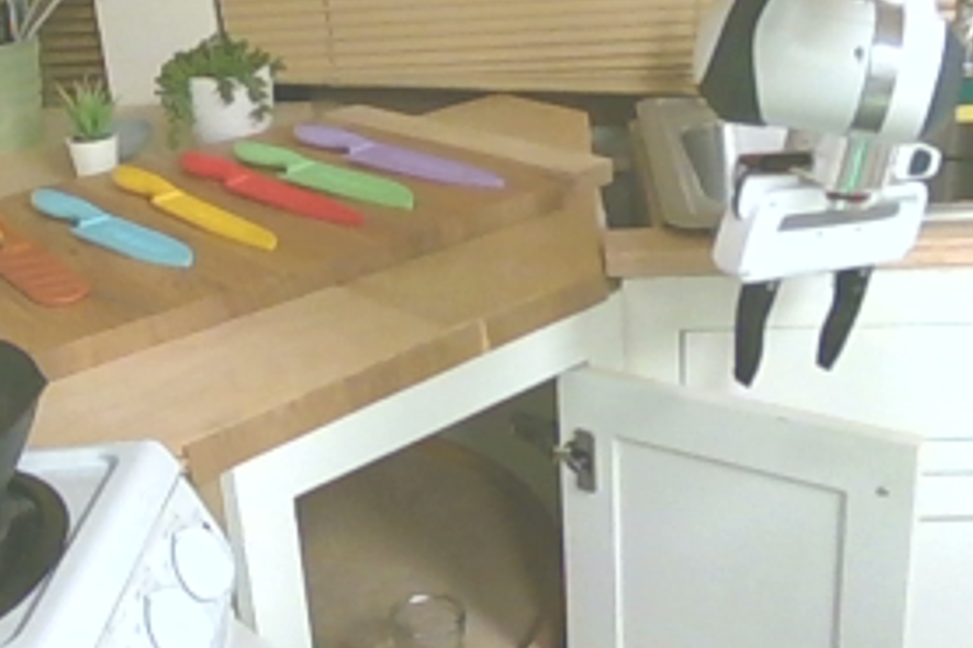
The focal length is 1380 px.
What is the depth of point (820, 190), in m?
1.051
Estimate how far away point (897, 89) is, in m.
0.914
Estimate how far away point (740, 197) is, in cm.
103.1
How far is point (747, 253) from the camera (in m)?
1.038
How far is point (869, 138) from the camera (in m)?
0.950
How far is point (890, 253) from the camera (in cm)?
112.5
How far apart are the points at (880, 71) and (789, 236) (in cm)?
17.6
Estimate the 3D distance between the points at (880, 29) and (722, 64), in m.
0.105
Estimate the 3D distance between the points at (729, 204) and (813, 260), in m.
0.090
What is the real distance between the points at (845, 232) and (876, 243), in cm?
4.1
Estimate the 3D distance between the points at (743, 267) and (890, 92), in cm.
18.4
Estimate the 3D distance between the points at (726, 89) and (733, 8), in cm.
5.8
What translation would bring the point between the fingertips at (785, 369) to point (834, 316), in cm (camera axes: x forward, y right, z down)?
0.2, 4.1, -4.3
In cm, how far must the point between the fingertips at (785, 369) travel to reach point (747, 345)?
6.0
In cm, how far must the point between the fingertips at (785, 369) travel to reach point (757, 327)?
7.6
